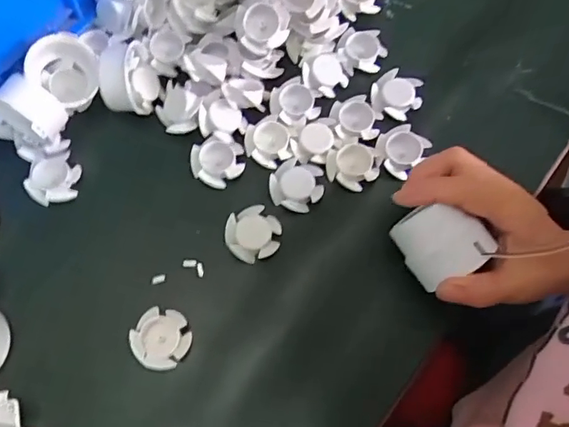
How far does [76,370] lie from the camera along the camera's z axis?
360 mm

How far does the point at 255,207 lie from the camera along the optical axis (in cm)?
39.2

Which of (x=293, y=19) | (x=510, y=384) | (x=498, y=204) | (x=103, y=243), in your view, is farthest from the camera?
(x=510, y=384)

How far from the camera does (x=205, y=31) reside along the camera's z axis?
0.428 meters

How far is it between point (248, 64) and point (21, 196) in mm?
206

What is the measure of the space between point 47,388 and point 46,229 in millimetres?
116

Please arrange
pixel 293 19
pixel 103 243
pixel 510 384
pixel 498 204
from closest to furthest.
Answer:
pixel 498 204, pixel 103 243, pixel 293 19, pixel 510 384

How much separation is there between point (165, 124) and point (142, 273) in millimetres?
122

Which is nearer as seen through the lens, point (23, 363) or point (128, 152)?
point (23, 363)

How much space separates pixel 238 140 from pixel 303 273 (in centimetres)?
12.0

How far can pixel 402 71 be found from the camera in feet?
1.457

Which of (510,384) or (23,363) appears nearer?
(23,363)

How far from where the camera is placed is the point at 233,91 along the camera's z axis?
0.408m

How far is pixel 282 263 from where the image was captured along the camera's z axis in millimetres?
390

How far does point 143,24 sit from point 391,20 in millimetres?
218

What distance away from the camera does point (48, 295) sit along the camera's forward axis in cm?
36.7

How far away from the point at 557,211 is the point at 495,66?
14.0cm

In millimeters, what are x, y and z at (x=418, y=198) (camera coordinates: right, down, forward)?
(85, -10, 338)

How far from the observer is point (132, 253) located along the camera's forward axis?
0.384 metres

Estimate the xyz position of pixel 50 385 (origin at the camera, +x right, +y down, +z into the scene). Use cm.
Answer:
(-16.5, 12.1, 35.3)

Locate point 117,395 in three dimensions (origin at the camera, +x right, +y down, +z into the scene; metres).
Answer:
(-0.119, 0.130, 0.361)

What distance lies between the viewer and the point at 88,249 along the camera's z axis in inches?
15.02

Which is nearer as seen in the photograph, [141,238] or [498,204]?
[498,204]
